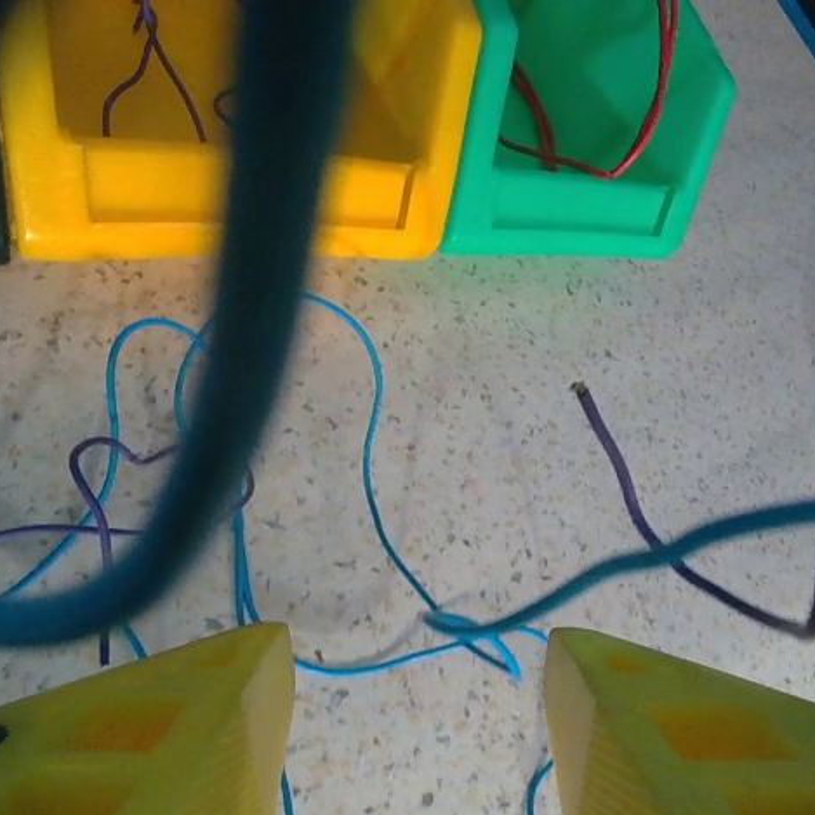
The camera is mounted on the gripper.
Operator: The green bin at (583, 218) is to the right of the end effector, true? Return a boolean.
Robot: true
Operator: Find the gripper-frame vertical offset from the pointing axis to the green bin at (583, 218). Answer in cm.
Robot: 2.6 cm up
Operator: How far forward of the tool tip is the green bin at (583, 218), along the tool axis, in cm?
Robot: 18.3 cm
